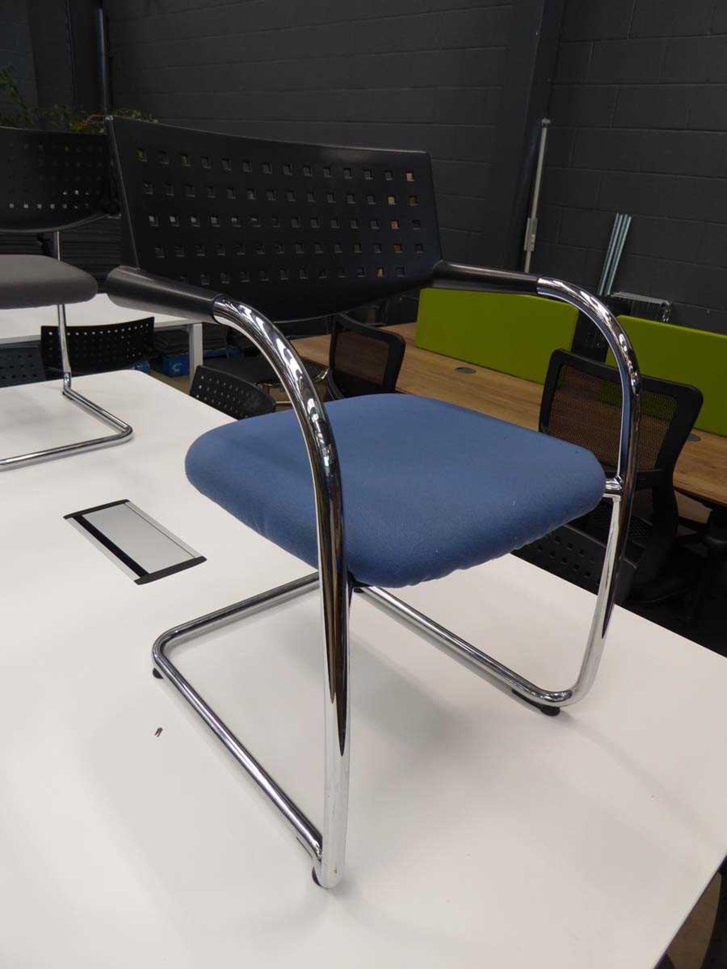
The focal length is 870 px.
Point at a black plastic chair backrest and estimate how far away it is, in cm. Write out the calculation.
Location: (274, 218)
Opposite edges: (120, 192), (437, 244)
Apparent span = √((437 - 120)² + (244 - 192)²) = 321 px
Actual span ≈ 47.3 cm
Depth = focal length × actual span / apparent span = 870 × 47.3 / 321 = 128.2 cm
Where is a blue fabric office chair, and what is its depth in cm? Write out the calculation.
Location: (351, 447)
Opposite edges: (235, 139), (543, 708)
Apparent span = √((543 - 235)² + (708 - 139)²) = 647 px
Actual span ≈ 85.0 cm
Depth = focal length × actual span / apparent span = 870 × 85.0 / 647 = 114.3 cm
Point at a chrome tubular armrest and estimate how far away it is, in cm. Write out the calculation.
Location: (626, 428)
Opposite edges: (545, 277), (591, 684)
Apparent span = √((591 - 545)² + (684 - 277)²) = 410 px
Actual span ≈ 54.4 cm
Depth = focal length × actual span / apparent span = 870 × 54.4 / 410 = 115.4 cm
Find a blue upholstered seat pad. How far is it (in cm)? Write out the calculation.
Location: (401, 484)
Opposite edges: (189, 475), (602, 492)
Apparent span = √((602 - 189)² + (492 - 475)²) = 413 px
Actual span ≈ 49.9 cm
Depth = focal length × actual span / apparent span = 870 × 49.9 / 413 = 105.1 cm
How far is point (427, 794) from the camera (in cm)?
106.2
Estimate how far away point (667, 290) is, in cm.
381.3
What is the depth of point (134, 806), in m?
1.018
